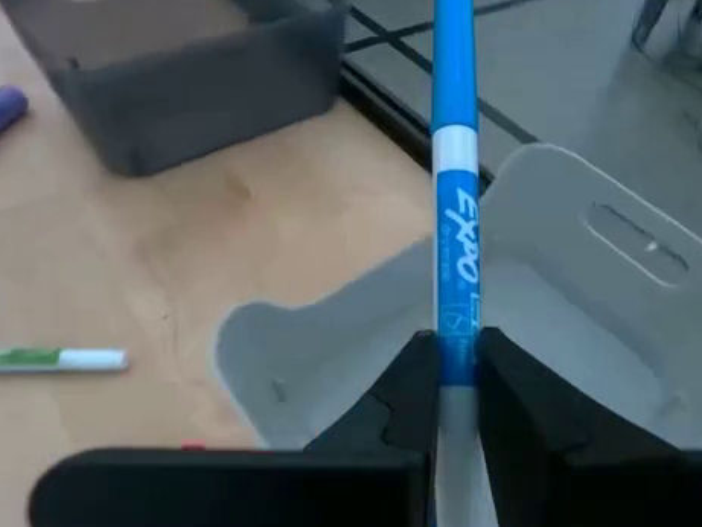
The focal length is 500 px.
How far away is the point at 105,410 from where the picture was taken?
237mm

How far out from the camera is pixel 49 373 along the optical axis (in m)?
0.248

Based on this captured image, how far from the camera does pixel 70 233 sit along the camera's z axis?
0.301m

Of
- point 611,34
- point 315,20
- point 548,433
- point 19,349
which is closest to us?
point 548,433

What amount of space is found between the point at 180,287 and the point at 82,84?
0.386 ft

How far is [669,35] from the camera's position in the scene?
6.631ft

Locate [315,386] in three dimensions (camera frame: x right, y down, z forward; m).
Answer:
(-0.016, 0.059, 0.242)

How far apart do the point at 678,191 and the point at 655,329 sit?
148.0 cm

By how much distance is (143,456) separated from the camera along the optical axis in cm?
3.7

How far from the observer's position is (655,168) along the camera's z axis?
4.862ft

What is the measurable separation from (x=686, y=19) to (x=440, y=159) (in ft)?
8.336

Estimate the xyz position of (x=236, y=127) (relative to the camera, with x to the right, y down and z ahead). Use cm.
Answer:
(-7.5, -9.1, 34.0)

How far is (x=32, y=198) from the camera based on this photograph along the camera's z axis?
0.317m

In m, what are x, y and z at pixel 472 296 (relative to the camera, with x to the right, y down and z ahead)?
(0.025, 0.007, 0.099)

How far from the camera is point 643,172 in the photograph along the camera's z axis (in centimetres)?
147.2

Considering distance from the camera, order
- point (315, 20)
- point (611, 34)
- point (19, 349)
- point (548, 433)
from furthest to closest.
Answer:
point (611, 34) > point (315, 20) > point (19, 349) > point (548, 433)

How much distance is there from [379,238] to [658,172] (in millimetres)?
1532

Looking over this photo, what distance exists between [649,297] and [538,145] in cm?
9.1

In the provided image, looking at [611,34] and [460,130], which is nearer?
[460,130]

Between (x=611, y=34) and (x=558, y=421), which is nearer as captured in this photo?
(x=558, y=421)

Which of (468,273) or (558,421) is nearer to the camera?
(558,421)

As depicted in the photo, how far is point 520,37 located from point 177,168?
207.6cm

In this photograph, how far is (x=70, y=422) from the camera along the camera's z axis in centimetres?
23.3
